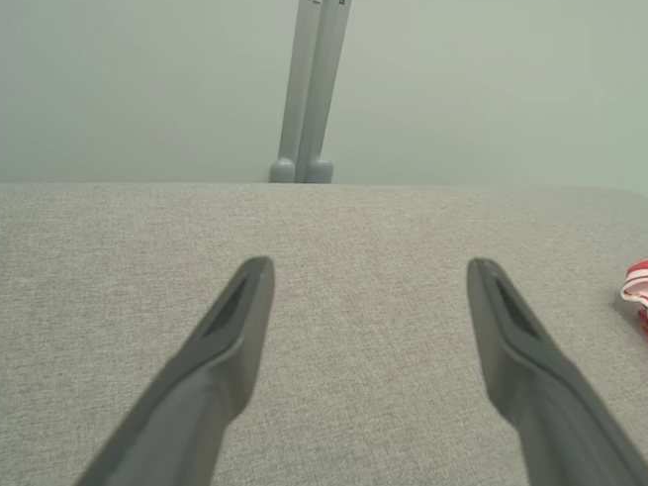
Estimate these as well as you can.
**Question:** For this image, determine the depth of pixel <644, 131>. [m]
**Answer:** It's about 0.954 metres away.

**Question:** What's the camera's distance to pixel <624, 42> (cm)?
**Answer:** Estimated at 80.1 centimetres.

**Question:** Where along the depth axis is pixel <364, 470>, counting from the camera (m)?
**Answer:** 0.205 metres.

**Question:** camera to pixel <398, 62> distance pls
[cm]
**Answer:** Its depth is about 69.9 centimetres.

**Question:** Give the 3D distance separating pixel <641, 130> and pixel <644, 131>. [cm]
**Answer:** Straight line: 1.5 centimetres.

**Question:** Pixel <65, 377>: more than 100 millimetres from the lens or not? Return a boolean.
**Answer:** True

